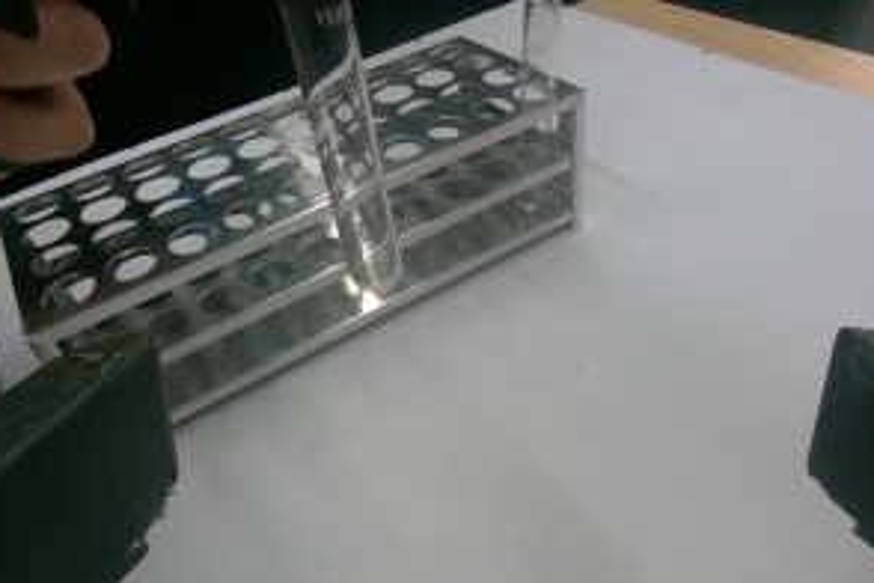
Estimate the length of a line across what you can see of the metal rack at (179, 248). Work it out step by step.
Physical size ≈ 24.1 cm
Opposite edges: (27, 339), (582, 124)
Apparent size = √((582 − 27)² + (339 − 124)²) = 595 px
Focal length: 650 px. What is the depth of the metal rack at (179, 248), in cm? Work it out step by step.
Distance = focal length × physical size ÷ apparent size = 650 × 24.1 ÷ 595 = 26.3 cm
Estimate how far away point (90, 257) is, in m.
0.244
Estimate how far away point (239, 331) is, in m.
0.277
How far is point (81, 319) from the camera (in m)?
0.223
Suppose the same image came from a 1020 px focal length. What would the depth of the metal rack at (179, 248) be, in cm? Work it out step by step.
Distance = focal length × physical size ÷ apparent size = 1020 × 24.1 ÷ 595 = 41.3 cm
